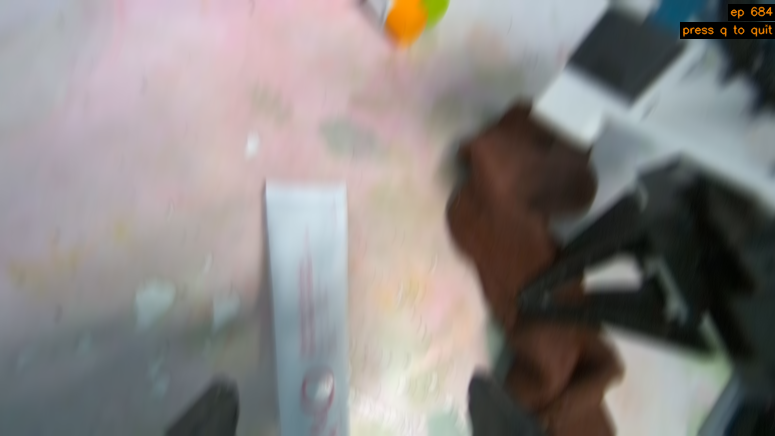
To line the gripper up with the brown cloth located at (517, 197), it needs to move 103 millimetres right.
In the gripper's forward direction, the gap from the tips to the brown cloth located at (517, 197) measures 113 millimetres.
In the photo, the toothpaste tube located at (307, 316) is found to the left of the gripper.
